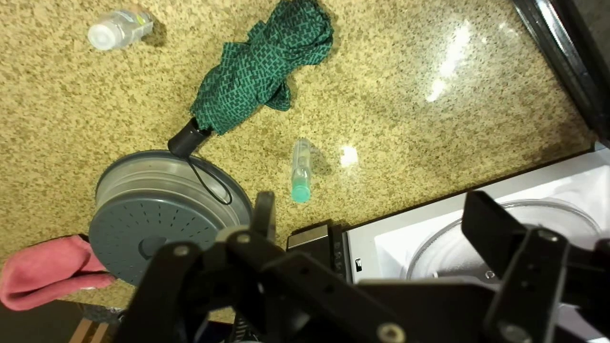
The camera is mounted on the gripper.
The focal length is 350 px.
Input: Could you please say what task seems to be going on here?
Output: The gripper seems to be handling or sorting items on a speckled countertop, though the exact task isn't clear.
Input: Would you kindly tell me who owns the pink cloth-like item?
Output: Sorry, the photo can't tell.
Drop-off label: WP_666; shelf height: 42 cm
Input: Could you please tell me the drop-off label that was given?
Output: The drop-off label given is WP_666.
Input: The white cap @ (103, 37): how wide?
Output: About 0.030 m
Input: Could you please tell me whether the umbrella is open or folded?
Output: It is folded.
